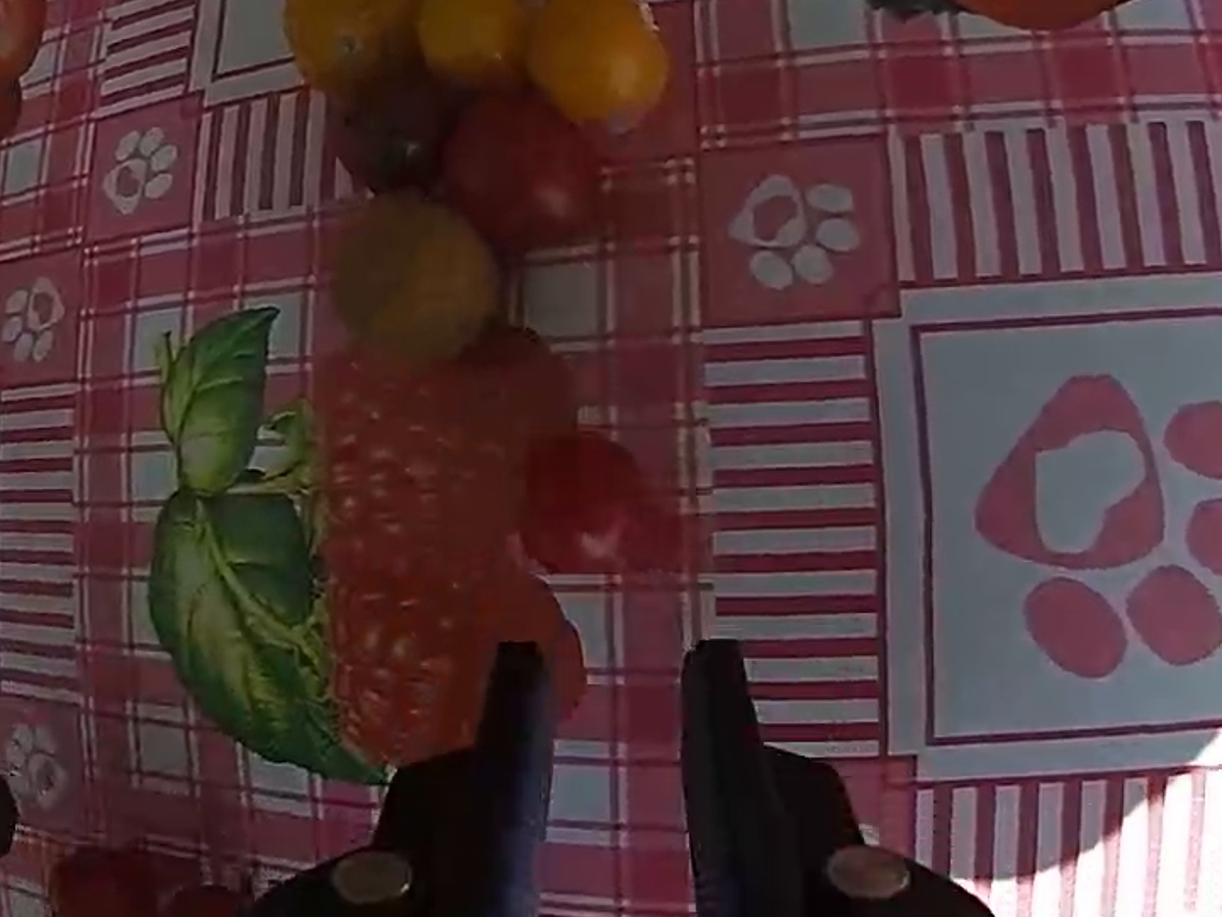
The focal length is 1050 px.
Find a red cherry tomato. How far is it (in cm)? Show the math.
Position in the image: (526, 170)
Edges: (463, 114), (584, 235)
Span in the image = √((584 − 463)² + (235 − 114)²) = 171 px
Physical span ≈ 2.6 cm
Depth = focal length × physical span / span in the image = 1050 × 2.6 / 171 = 16.0 cm
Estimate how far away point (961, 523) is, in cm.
14.3
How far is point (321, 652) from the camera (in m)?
0.17
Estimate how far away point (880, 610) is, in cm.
14.5
